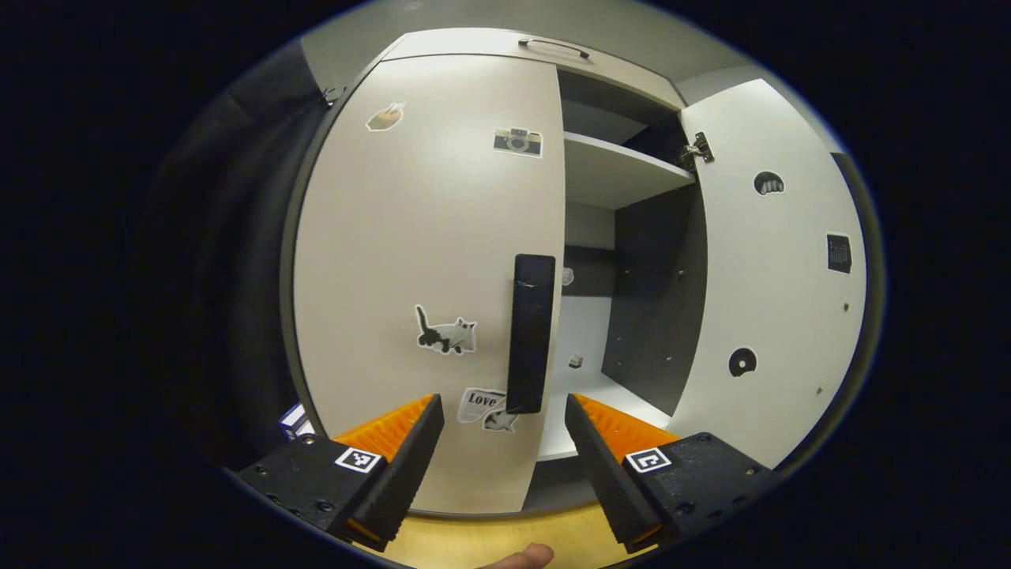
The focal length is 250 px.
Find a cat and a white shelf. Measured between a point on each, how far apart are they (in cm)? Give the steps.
Cat: at (446, 331), depth ≈ 20.1 cm
White shelf: at (616, 169), depth ≈ 31.2 cm
Offset across the image ≈ 32.3 cm
Depth offset = 31.2 - 20.1 = 11.1 cm
Straight-line distance = √(offset across the image² + depth offset²) = √(32.3² + 11.1²) = 34.2 cm
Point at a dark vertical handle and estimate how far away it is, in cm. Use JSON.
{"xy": [531, 331], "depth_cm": 18.0}
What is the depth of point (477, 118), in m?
0.192
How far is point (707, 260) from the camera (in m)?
0.269
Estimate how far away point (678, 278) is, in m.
0.334
